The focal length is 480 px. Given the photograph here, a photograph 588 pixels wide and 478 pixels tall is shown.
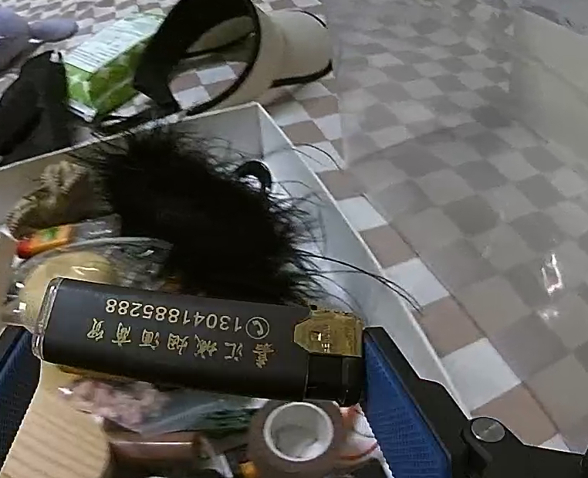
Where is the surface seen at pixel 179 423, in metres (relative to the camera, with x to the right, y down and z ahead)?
(-0.047, 0.081, 0.192)

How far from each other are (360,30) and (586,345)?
0.232m

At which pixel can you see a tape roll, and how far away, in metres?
(296, 441), 0.195 metres

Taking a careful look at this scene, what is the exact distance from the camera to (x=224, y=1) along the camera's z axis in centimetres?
47.0

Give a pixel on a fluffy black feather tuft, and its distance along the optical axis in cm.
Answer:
(200, 209), 26.5 cm

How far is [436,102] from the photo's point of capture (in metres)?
0.234

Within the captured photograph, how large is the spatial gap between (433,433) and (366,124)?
26.6cm

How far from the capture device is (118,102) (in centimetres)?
47.8

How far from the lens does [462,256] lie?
0.268 m

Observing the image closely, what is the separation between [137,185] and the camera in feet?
0.970

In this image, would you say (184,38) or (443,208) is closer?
(443,208)

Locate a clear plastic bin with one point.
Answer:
(578, 1)

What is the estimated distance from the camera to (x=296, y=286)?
0.868 feet

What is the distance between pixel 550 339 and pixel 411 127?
0.147 m

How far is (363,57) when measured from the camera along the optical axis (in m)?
0.284

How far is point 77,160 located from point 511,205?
302mm

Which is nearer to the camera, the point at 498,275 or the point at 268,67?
the point at 498,275

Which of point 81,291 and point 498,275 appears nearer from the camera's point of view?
point 81,291

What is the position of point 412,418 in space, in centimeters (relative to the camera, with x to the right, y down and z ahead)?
(2.4, 3.4, 8.6)

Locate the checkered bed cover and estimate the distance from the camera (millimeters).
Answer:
(424, 171), 275 millimeters

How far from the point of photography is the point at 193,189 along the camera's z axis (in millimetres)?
269
